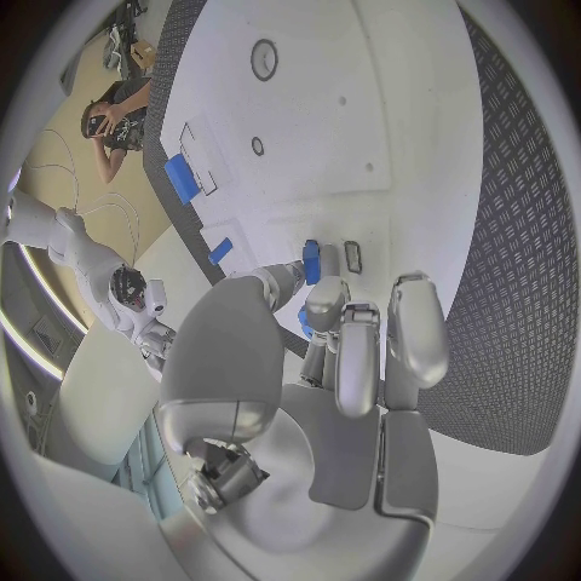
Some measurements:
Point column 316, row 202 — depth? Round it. 0.11 m.
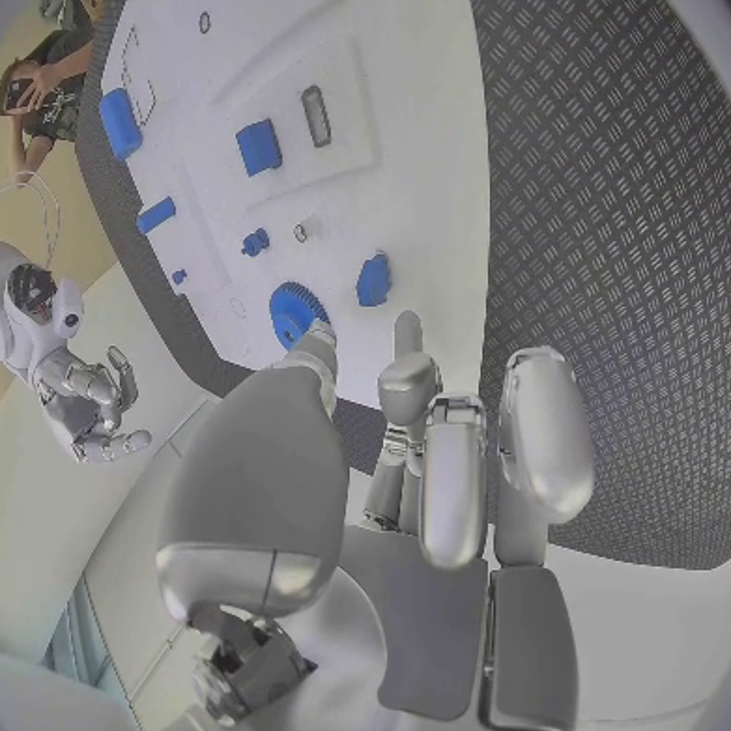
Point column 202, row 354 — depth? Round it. 0.41 m.
